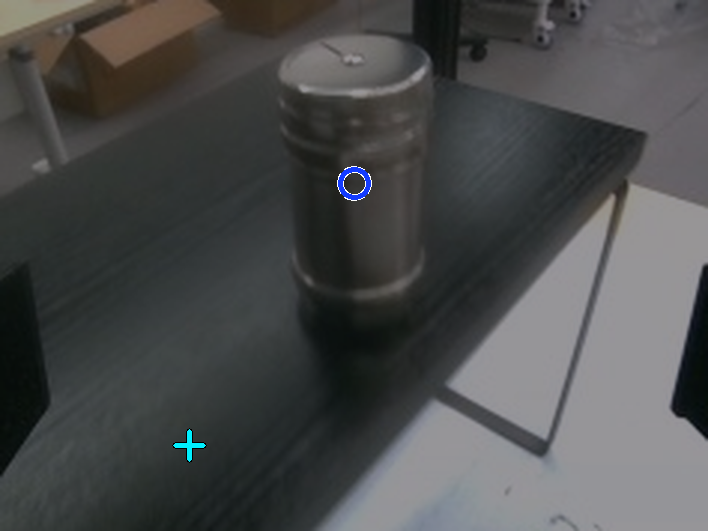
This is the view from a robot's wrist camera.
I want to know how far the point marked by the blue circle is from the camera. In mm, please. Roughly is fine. 171
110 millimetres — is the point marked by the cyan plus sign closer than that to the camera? No.
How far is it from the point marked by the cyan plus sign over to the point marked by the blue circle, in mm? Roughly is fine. 83
